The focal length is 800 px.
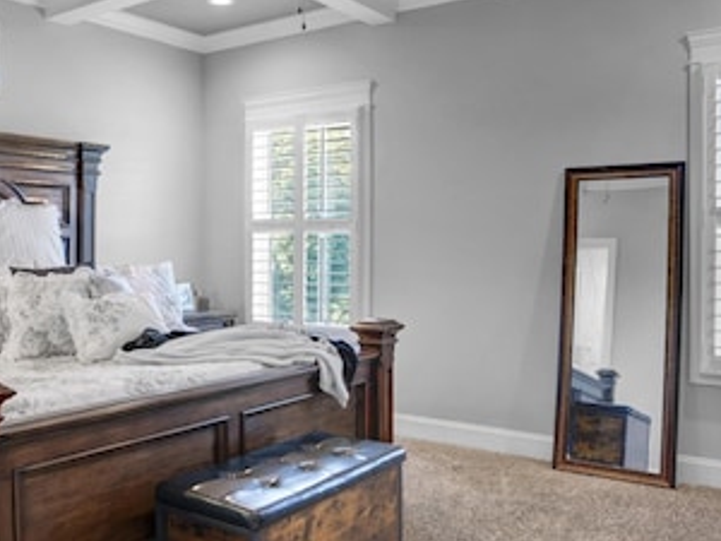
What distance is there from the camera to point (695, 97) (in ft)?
13.0

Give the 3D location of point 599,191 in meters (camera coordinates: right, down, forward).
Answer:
(1.23, -0.42, 4.24)

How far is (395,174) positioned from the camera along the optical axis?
4.90m

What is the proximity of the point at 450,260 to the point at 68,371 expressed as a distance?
2.54 metres

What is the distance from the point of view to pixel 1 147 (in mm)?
4245

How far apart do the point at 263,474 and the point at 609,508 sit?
6.25 ft

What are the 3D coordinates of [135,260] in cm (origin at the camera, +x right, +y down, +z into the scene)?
(-151, -7, 521)

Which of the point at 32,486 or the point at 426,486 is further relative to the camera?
the point at 426,486

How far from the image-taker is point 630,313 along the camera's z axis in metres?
4.14

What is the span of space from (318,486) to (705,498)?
226 centimetres

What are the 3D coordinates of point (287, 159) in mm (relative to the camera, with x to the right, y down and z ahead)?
(-506, -751, 5325)

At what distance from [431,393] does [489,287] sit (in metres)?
0.74

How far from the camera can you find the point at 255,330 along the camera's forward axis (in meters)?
3.19

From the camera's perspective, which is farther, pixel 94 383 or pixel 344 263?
pixel 344 263

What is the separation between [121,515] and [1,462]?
451mm

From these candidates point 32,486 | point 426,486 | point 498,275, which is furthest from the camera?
point 498,275

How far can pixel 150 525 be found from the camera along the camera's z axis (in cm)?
246

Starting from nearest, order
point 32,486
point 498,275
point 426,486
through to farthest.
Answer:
point 32,486 → point 426,486 → point 498,275

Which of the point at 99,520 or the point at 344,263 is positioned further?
the point at 344,263

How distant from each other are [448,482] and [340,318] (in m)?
1.50

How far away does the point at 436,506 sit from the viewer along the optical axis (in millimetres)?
3599

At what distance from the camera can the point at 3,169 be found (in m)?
4.26

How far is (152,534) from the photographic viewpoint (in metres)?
2.46
